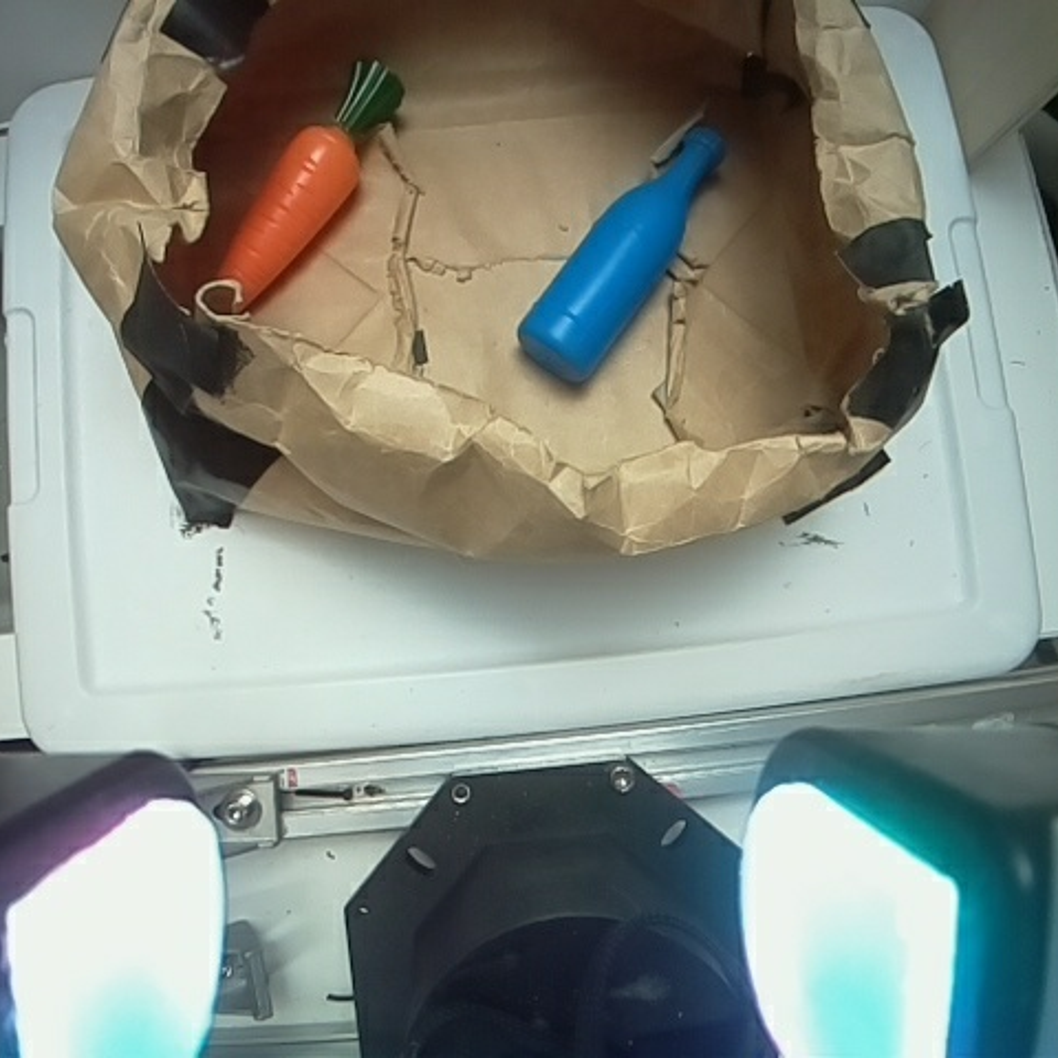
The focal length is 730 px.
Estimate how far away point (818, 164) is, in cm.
20.2
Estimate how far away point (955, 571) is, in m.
0.287
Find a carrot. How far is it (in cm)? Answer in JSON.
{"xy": [289, 208], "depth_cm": 28.0}
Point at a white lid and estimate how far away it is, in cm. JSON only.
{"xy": [514, 629], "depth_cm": 28.9}
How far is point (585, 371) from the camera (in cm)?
27.8
